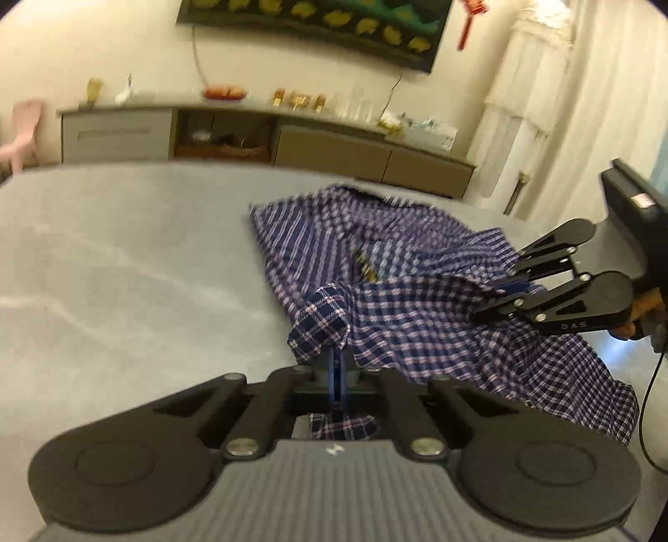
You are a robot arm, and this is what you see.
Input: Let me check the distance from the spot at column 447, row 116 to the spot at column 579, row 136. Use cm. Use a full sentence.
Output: The segment joining the spot at column 447, row 116 and the spot at column 579, row 136 has a length of 84.6 cm.
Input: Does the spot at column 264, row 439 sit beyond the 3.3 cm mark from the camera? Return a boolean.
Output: True
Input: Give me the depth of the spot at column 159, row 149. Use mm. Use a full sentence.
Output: From where the picture was taken, the spot at column 159, row 149 is about 1109 mm away.
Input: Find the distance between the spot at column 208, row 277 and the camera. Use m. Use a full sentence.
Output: In this image, the depth of the spot at column 208, row 277 is roughly 0.243 m.
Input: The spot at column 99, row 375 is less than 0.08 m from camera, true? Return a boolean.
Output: False
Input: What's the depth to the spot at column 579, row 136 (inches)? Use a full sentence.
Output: The spot at column 579, row 136 sits 50.0 in from the camera.
